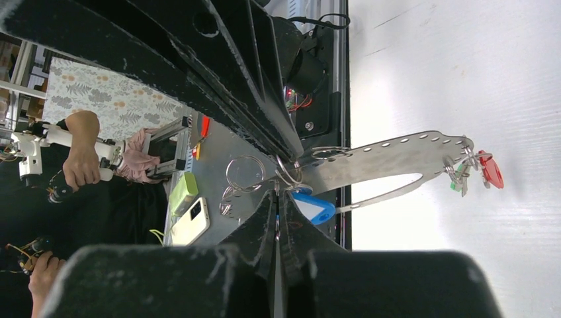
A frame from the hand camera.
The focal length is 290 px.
Measured from the camera, the spot at pixel 225,12 is 0.126 m away.
From where the picture was taken, the table near 450,67 is about 0.324 m away.
In this image, the depth of the blue tag near 311,207 is roughly 0.166 m.
The spot at pixel 524,103 lies at a distance from the spot at pixel 31,98 of about 3.083 m.
The estimated depth of the spot at pixel 142,155 from the camera is 0.940 m.
